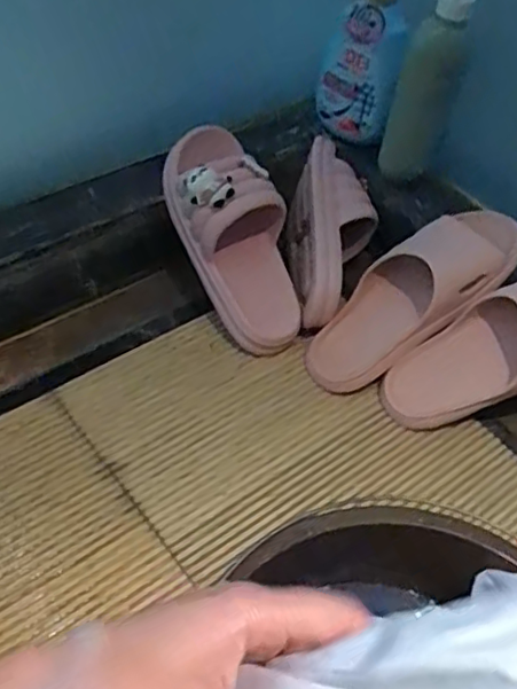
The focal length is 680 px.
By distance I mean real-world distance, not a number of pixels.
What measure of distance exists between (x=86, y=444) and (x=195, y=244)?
23.9cm

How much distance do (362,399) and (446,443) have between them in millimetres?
99

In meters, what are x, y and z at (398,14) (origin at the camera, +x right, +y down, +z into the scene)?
(0.147, -0.346, 0.761)

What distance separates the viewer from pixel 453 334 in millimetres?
699

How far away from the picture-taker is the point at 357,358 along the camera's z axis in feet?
2.38

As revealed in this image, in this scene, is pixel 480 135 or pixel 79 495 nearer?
pixel 79 495

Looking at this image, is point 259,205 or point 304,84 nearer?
point 259,205

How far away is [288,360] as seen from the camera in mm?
740

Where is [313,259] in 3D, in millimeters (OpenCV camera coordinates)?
(60, -91, 760)

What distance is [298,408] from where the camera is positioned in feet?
2.33

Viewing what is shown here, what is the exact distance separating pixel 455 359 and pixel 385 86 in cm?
31.1

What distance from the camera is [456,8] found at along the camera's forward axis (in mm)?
697

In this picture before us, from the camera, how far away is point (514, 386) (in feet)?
2.17

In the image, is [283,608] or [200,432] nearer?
[283,608]

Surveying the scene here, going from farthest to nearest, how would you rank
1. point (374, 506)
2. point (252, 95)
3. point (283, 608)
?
point (252, 95) → point (374, 506) → point (283, 608)

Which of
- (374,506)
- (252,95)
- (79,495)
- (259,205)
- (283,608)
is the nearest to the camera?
(283,608)

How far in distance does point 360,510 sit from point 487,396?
0.29 metres

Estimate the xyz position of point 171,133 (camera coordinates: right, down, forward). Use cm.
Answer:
(-9.6, -23.0, 77.6)

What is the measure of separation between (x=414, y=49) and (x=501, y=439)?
0.41 metres

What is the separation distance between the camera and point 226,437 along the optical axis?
67.7 centimetres

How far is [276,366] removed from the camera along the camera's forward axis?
0.73m

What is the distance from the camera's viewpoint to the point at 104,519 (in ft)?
1.99

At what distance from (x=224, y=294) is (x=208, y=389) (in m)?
0.11
